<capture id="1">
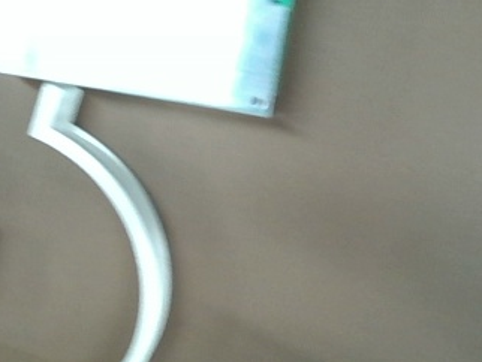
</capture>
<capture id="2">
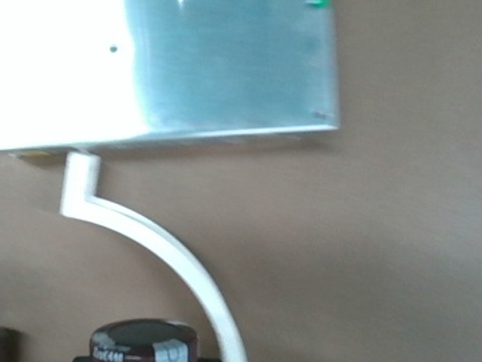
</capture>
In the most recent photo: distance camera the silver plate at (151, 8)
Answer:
That's 189 mm.
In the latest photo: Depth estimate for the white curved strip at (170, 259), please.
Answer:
I'd say 202 mm.
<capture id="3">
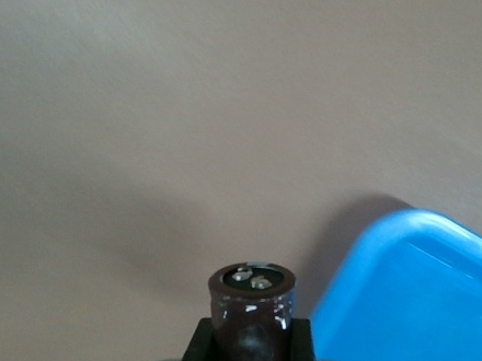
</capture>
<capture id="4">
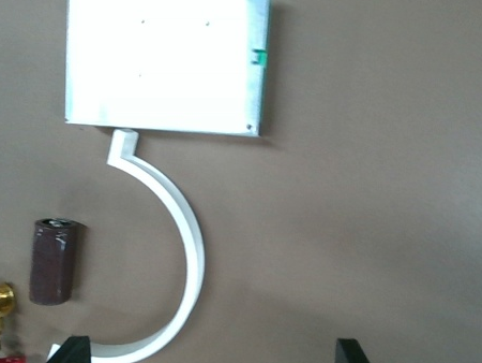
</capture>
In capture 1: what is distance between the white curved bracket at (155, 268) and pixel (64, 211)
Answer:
It comes to 60 mm.
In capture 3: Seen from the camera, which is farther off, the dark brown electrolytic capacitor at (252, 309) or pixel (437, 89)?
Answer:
The more distant is pixel (437, 89).
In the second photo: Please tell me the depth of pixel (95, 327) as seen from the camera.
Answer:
Its depth is about 222 mm.
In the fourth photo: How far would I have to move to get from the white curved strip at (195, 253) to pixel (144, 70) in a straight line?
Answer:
I'd say 128 mm.
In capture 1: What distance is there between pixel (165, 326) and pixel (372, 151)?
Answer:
Looks like 134 mm.
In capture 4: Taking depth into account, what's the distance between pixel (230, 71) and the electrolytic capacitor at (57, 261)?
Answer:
roughly 188 mm
